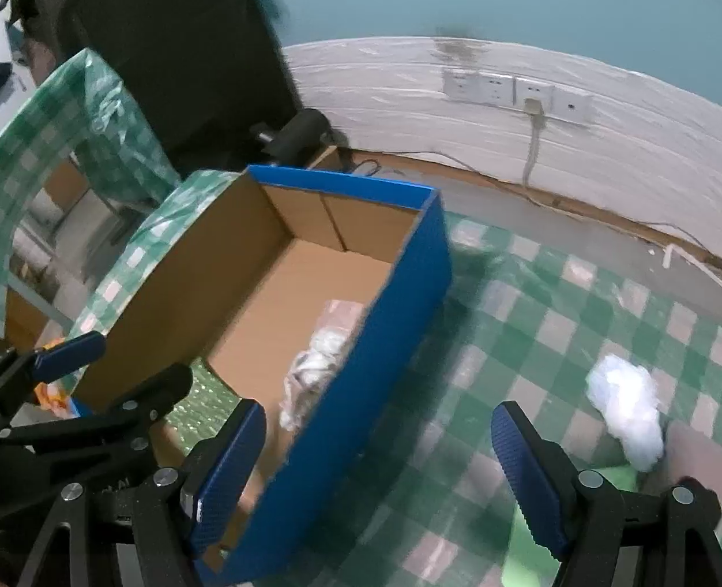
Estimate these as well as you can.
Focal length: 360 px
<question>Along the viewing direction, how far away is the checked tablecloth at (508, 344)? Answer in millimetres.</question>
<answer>Approximately 273 mm.</answer>
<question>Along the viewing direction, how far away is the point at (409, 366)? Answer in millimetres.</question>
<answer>Approximately 297 mm.</answer>
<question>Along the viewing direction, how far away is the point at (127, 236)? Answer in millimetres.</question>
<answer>Approximately 1326 mm.</answer>
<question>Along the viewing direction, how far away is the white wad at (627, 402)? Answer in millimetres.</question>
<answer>Approximately 196 mm.</answer>
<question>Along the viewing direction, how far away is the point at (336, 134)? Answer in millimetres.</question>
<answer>Approximately 1081 mm.</answer>
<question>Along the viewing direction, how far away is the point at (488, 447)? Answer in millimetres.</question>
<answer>Approximately 239 mm.</answer>
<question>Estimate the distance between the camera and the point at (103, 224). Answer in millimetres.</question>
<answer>Approximately 1517 mm.</answer>
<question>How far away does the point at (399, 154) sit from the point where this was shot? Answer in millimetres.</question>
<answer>Approximately 1017 mm.</answer>
